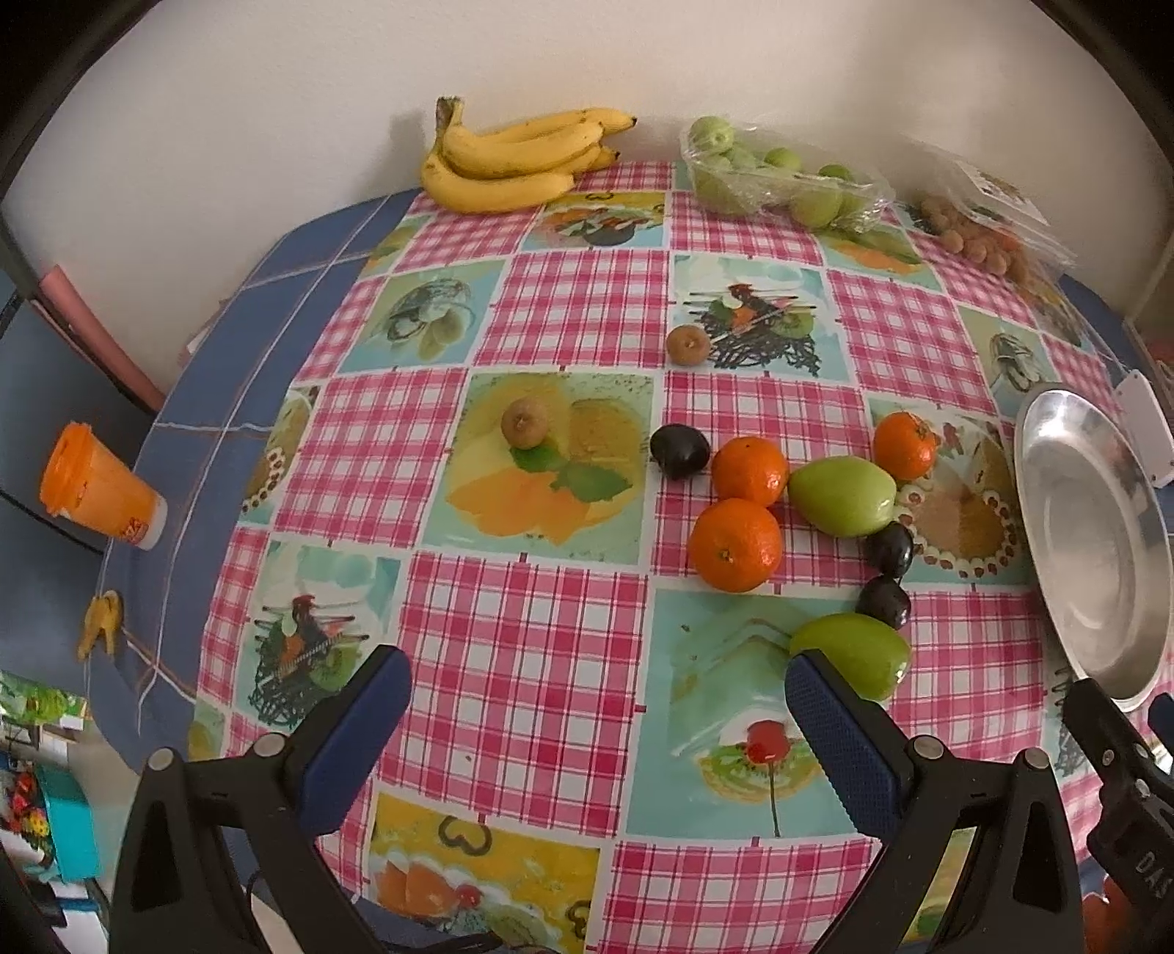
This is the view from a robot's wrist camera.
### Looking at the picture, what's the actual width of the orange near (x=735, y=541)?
Something like 3.9 cm.

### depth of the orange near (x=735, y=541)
Estimated at 17.2 cm.

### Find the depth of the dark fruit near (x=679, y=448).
20.7 cm or so.

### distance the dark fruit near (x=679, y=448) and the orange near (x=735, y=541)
The distance is about 5.7 cm.

